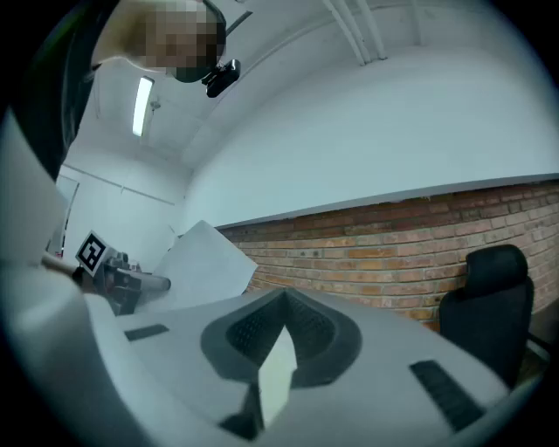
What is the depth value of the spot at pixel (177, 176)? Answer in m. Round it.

2.97 m

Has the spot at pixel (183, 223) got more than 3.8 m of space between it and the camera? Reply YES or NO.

NO

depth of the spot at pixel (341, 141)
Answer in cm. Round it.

63 cm

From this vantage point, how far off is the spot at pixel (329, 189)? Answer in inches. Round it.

24 in

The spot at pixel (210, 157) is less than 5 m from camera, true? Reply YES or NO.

YES

